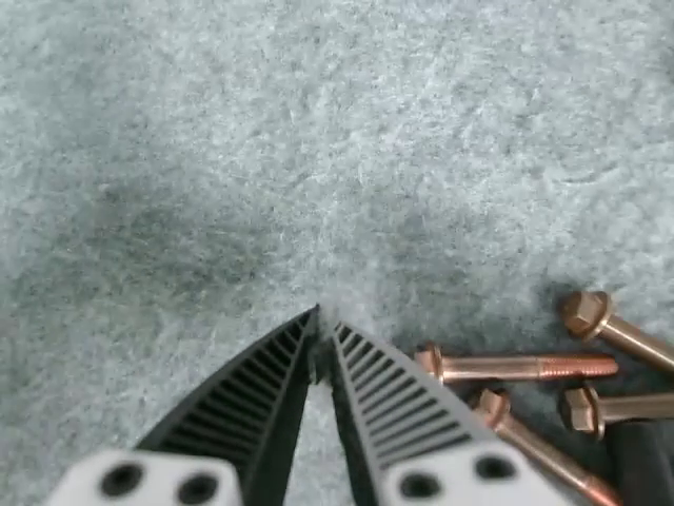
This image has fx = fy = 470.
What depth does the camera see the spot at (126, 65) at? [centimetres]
about 20.6 cm
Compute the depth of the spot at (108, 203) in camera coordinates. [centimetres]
about 19.5 cm
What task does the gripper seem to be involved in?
Probably picking up or sorting bolts
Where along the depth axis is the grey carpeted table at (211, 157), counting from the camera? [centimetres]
about 19.7 cm
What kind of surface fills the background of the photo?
Grey, felt-like surface
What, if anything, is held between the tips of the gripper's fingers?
Nothing
